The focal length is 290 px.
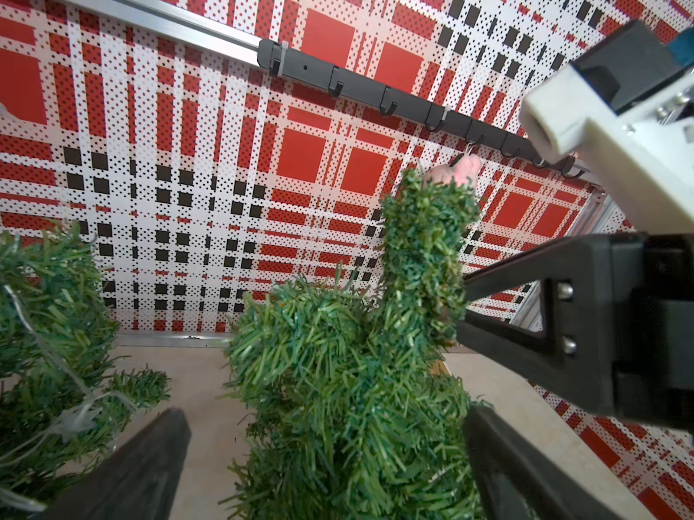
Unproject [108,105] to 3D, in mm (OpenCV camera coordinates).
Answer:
(-310, -188, 353)

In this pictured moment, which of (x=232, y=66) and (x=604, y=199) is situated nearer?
(x=232, y=66)

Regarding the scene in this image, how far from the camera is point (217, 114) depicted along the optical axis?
0.401 meters

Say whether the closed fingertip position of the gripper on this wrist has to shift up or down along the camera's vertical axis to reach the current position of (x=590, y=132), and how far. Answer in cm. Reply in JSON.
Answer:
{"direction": "up", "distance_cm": 10.1}

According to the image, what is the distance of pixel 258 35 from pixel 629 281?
0.438 metres

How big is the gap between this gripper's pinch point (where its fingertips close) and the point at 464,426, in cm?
4.5

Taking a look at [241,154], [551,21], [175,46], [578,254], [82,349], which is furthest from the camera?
[551,21]

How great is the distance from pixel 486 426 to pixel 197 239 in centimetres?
50.3

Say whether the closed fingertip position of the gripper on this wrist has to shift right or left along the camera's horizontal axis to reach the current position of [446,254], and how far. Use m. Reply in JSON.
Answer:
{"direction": "right", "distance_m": 0.048}

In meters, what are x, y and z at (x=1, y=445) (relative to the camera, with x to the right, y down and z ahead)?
(-0.185, 0.093, 0.142)

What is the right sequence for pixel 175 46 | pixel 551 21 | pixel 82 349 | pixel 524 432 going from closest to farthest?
pixel 82 349, pixel 175 46, pixel 551 21, pixel 524 432

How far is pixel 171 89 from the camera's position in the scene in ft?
1.208

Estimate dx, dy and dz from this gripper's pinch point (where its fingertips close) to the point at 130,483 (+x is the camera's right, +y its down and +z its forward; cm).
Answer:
(-4.6, 0.3, -2.7)

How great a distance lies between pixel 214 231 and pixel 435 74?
0.431 meters

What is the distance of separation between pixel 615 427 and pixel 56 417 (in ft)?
2.987

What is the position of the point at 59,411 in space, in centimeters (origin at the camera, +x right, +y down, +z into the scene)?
(-17.8, 8.8, 16.8)

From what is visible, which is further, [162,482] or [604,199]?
[604,199]

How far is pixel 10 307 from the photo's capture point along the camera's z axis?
0.138 metres

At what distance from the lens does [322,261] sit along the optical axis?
0.591 m

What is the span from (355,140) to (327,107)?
0.225 ft

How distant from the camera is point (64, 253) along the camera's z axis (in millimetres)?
166

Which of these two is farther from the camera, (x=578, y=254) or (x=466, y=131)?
(x=466, y=131)

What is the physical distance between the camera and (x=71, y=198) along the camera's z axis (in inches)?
15.36

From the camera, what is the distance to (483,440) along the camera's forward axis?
0.088 m

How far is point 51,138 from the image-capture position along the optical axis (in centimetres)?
35.0

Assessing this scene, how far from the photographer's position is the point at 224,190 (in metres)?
0.458
